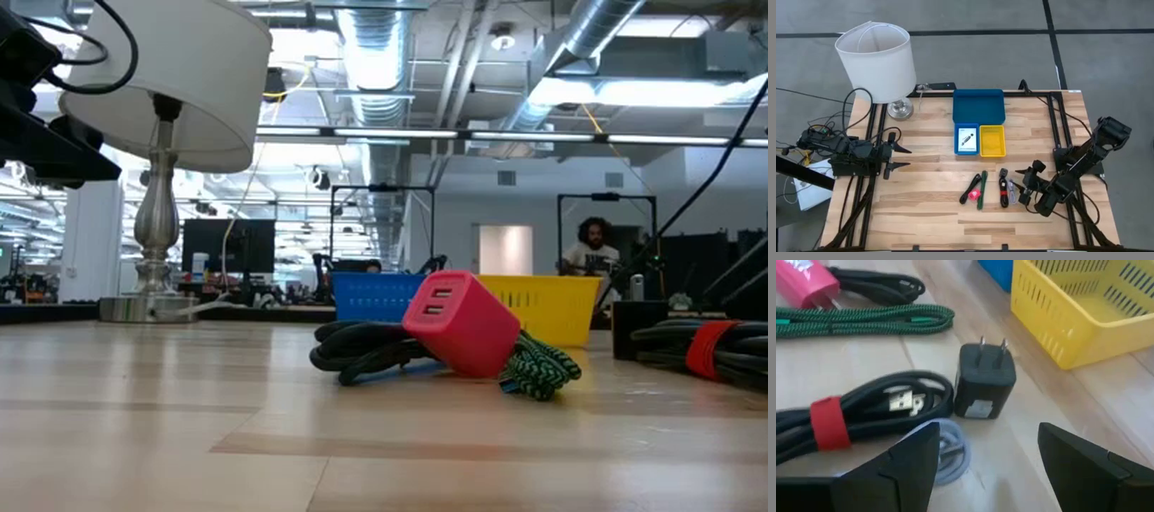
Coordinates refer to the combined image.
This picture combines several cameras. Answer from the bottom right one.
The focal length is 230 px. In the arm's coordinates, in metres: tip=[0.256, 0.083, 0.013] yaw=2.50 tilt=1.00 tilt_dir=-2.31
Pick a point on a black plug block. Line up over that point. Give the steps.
Black plug block: pixel (983, 381)
Spot straight below the gripper: (974, 460)
Error right in the image ≈ -0.002 m
Error up in the image ≈ 0.031 m
Image right, in the arm's axes = (cos(yaw), sin(yaw)) = (cos(2.50), sin(2.50)) = (-0.801, 0.598)
Image up, in the arm's axes = (-sin(yaw), cos(yaw)) = (-0.598, -0.801)
Move = error right · image right + error up · image up = -0.002 · (-0.801, 0.598) + 0.031 · (-0.598, -0.801) = (-0.017, -0.026) m
Goal = tip + move = (0.256, 0.083) + (-0.017, -0.026) = (0.239, 0.057) m
Length of the move = √((-0.017)² + (-0.026)²) = 0.031 m
Lined up before the move (within 0.02 m)? 0.031 ≥ 0.02, so no
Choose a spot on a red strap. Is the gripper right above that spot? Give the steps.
Red strap: pixel (828, 421)
Spot straight below the gripper: (974, 460)
Error right in the image ≈ -0.079 m
Error up in the image ≈ 0.006 m
Image right, in the arm's axes = (cos(yaw), sin(yaw)) = (cos(2.50), sin(2.50)) = (-0.801, 0.598)
Image up, in the arm's axes = (-sin(yaw), cos(yaw)) = (-0.598, -0.801)
Move = error right · image right + error up · image up = -0.079 · (-0.801, 0.598) + 0.006 · (-0.598, -0.801) = (0.060, -0.052) m
Goal = tip + move = (0.256, 0.083) + (0.060, -0.052) = (0.316, 0.031) m
Length of the move = √(0.060² + (-0.052)²) = 0.079 m
Lined up (within 0.02 m)? 0.079 ≥ 0.02, so no
